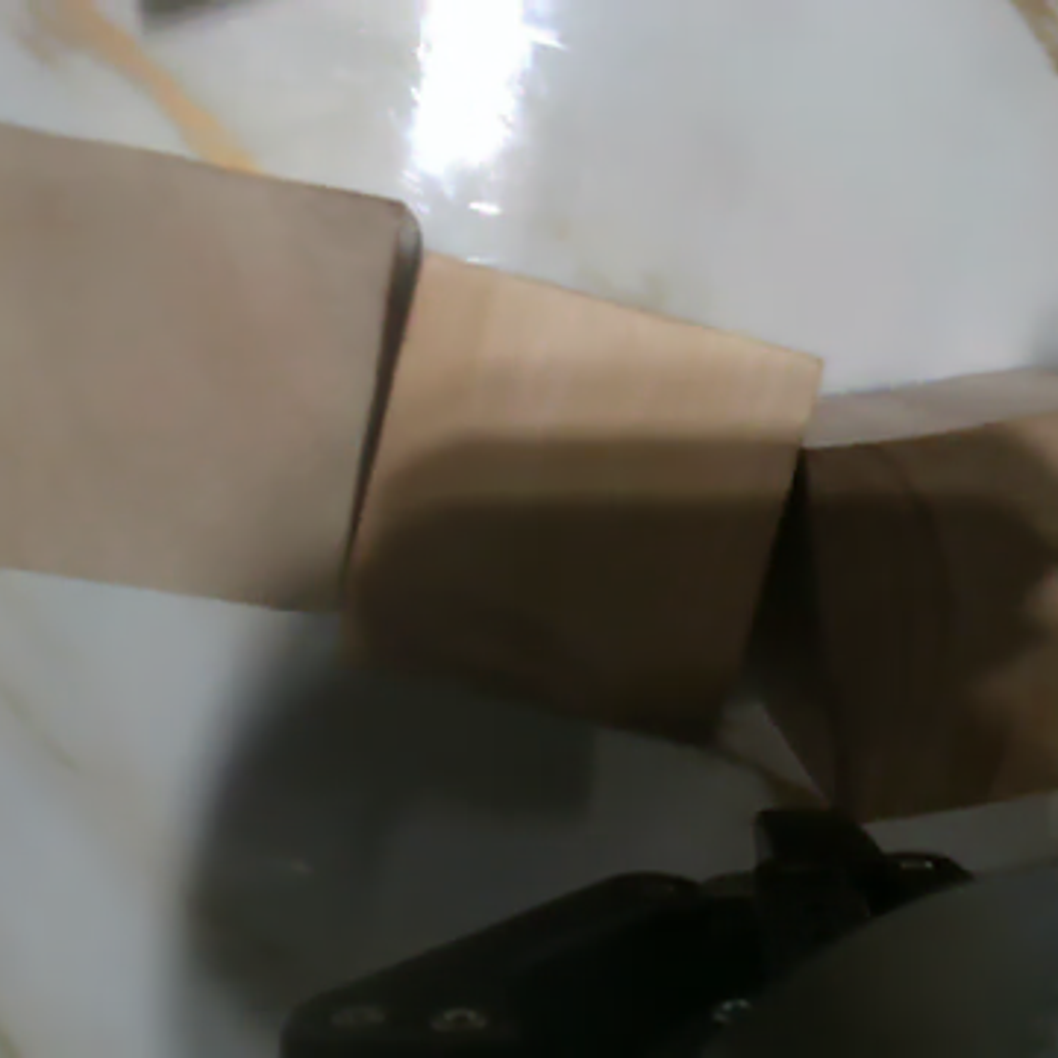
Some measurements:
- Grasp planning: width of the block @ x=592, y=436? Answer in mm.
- 57 mm
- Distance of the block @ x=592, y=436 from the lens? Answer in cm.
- 18.5 cm
